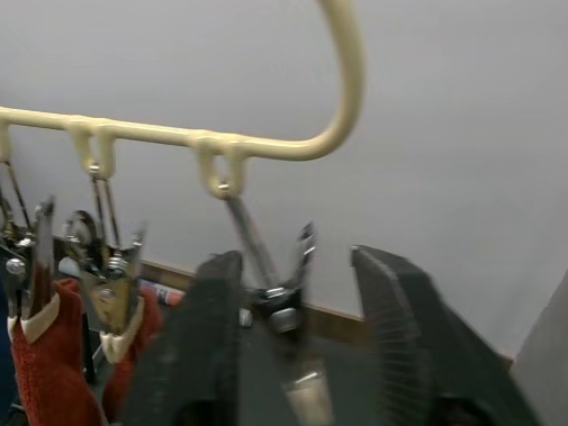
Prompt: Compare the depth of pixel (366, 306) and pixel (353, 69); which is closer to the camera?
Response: pixel (366, 306)

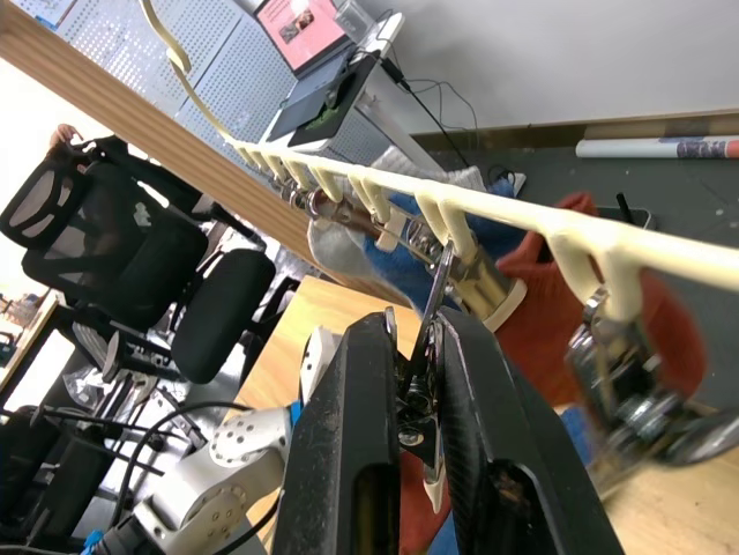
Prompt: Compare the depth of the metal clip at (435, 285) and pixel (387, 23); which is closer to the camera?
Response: the metal clip at (435, 285)

